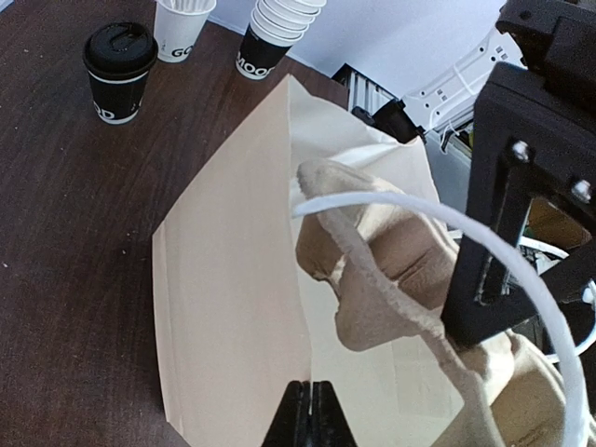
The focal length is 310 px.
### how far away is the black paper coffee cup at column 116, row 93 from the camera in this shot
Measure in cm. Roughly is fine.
It's 29 centimeters away.

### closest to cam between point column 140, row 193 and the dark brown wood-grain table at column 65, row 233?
the dark brown wood-grain table at column 65, row 233

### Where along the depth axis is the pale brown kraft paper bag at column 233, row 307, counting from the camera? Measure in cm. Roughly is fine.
15 centimeters.

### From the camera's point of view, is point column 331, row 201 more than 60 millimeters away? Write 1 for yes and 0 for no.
1

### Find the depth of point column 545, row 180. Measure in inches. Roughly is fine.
Estimated at 3 inches.

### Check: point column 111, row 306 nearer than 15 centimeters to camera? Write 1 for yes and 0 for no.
0

